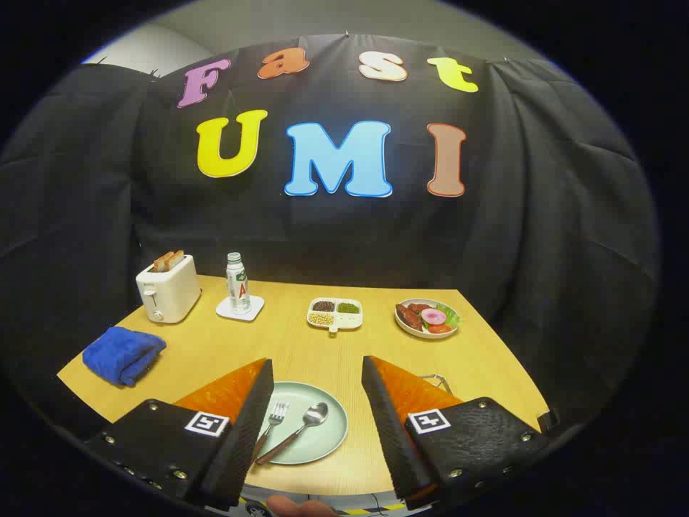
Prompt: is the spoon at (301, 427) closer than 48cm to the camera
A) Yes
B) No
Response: A)

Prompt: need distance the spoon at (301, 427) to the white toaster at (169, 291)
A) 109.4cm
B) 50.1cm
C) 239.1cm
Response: B)

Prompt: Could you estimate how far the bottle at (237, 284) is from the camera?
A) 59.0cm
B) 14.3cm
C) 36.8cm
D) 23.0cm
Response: A)

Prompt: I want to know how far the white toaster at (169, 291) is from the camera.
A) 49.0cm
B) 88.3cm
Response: A)

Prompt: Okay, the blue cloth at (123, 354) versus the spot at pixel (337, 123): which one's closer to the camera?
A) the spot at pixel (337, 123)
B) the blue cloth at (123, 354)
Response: B)

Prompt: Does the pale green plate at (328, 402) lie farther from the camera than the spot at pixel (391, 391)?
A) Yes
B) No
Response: A)

